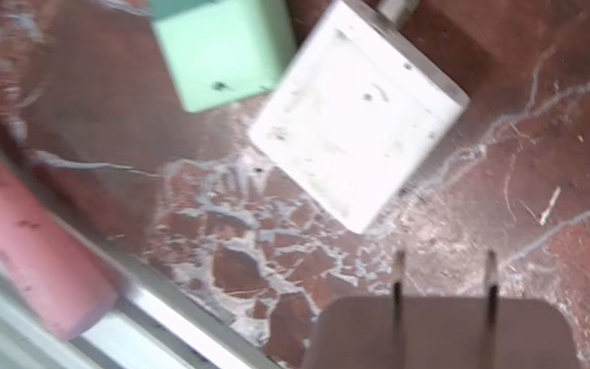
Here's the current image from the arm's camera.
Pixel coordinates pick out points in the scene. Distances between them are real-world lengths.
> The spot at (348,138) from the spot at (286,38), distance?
The straight-line distance between the spot at (348,138) and the spot at (286,38) is 1.7 inches.
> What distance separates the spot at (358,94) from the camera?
The distance from the camera to the spot at (358,94) is 6.5 inches.
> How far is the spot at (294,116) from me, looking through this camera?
In this image, the depth of the spot at (294,116) is roughly 6.9 inches.
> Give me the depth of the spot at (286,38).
From where the picture was taken, the spot at (286,38) is about 7.3 inches away.
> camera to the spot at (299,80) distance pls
The spot at (299,80) sits 6.8 inches from the camera.
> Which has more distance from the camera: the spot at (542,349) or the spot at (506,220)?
Of the spot at (506,220) and the spot at (542,349), the one sitting further away is the spot at (506,220).
